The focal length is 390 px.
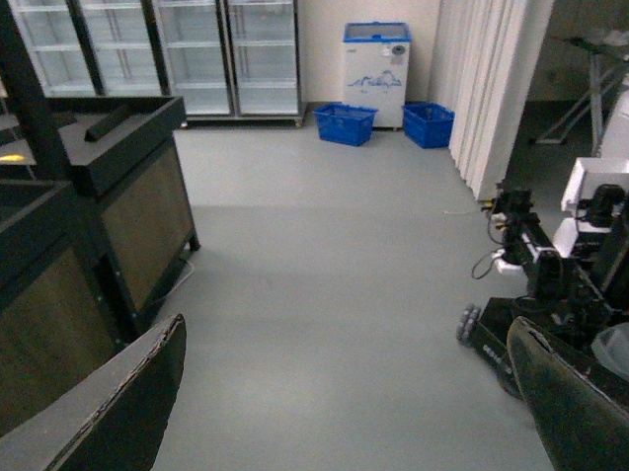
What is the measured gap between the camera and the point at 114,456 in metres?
0.070

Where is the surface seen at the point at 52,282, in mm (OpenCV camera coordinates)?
(-628, 114, 934)

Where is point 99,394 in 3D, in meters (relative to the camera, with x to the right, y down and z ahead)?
(-0.038, 0.028, 0.069)

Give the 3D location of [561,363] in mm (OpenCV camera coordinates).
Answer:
(51, 27, 80)

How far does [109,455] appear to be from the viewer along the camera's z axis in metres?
0.069

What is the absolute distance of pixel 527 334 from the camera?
0.092m

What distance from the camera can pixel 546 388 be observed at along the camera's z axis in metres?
0.085

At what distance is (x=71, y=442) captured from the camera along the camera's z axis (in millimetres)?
60

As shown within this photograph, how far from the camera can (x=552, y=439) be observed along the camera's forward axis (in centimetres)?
8.4

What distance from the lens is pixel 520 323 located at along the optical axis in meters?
0.096

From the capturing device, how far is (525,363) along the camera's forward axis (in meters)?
0.092

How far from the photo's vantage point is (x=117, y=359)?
0.258 feet
